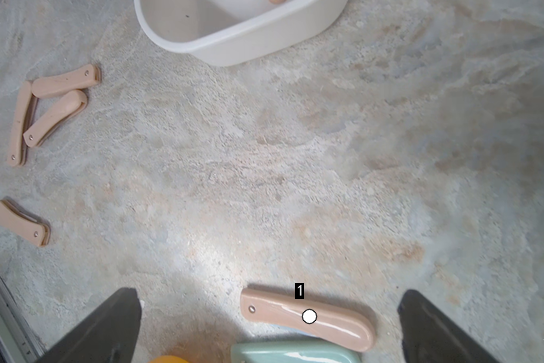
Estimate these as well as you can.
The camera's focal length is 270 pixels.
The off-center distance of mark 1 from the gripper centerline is three centimetres right.
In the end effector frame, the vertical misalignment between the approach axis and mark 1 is eleven centimetres down.
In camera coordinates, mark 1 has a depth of twenty centimetres.
